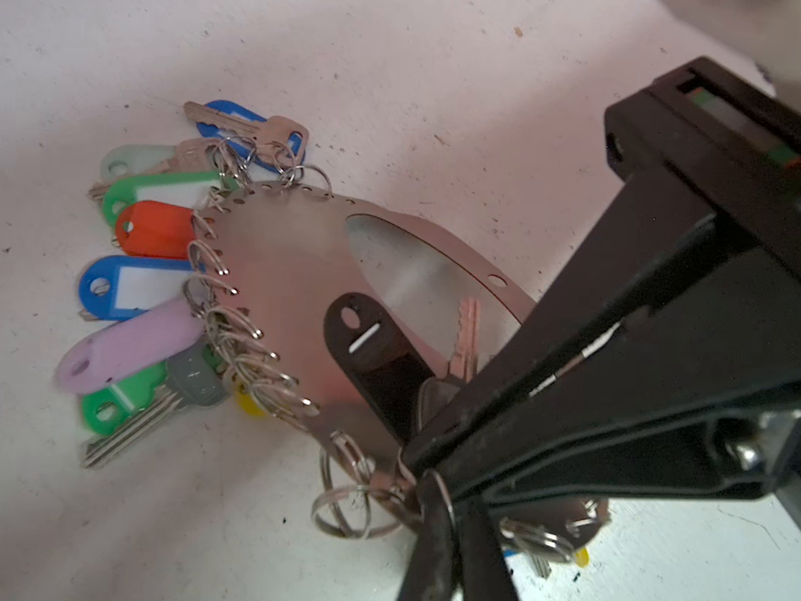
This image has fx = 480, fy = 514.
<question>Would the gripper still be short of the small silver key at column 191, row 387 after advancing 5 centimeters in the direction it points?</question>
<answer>Yes</answer>
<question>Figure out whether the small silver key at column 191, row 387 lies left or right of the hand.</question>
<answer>Left</answer>
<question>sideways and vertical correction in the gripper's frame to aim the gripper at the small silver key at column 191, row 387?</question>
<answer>Left 9.3 centimeters, down 2.7 centimeters</answer>
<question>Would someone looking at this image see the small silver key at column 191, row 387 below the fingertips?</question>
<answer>No</answer>
